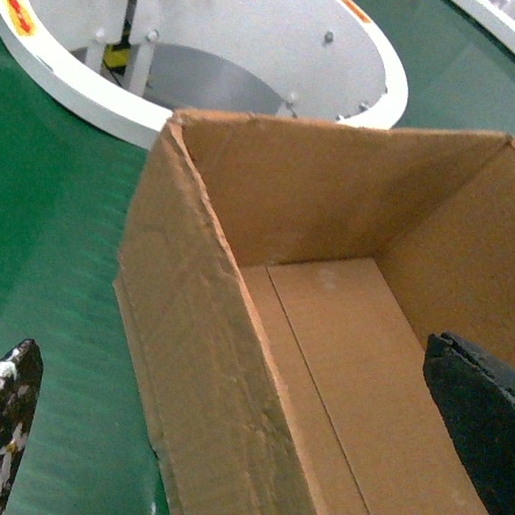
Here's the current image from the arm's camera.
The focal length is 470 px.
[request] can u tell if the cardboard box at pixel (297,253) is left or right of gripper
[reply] Right.
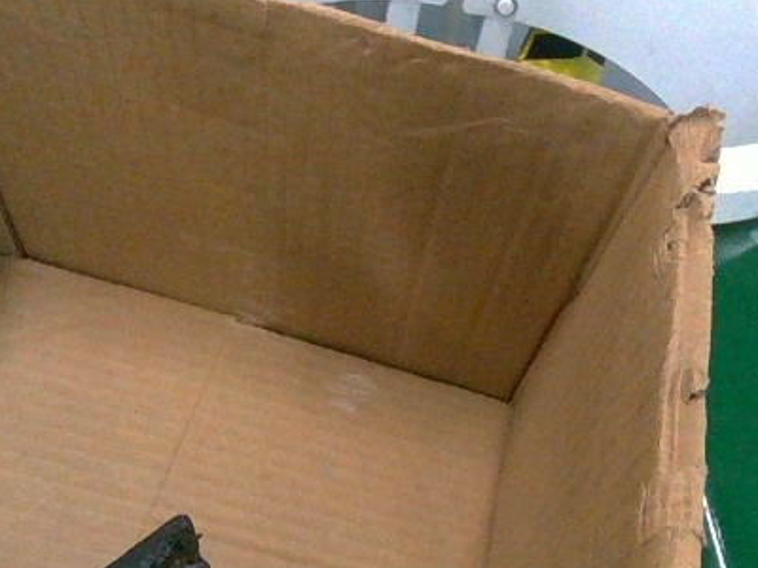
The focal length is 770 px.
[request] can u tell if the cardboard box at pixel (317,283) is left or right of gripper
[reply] Left.
